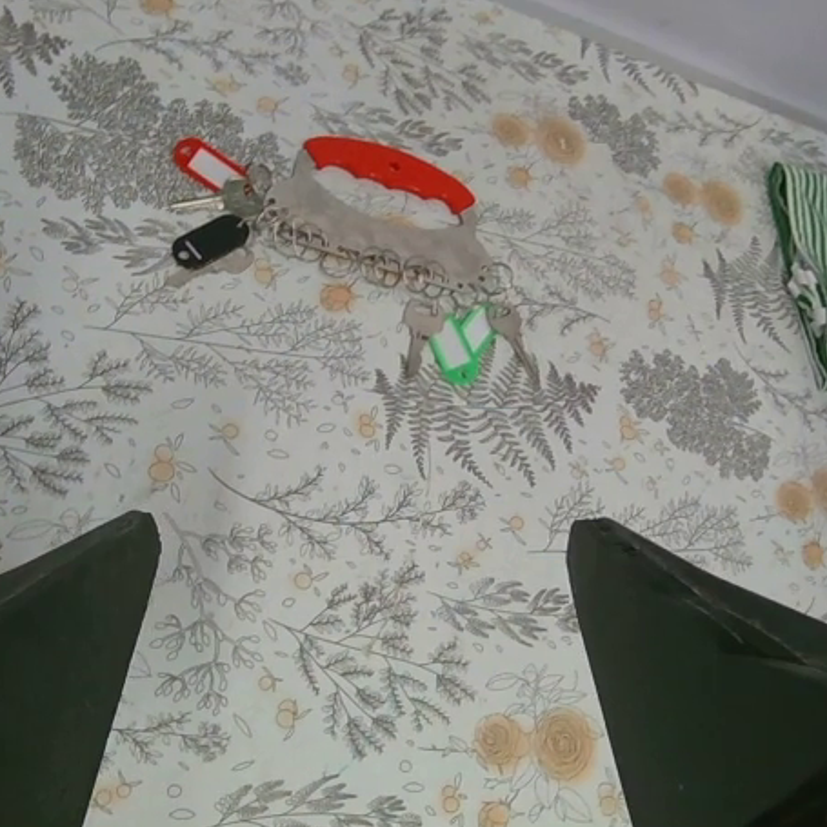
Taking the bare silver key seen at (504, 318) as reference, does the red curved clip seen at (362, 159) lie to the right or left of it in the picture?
Left

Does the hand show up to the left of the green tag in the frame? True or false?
True

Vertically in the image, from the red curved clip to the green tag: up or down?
Down

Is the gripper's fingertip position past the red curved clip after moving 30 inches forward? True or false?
True

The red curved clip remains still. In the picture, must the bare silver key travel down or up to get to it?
Up

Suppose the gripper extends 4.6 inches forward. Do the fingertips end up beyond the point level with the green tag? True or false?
False

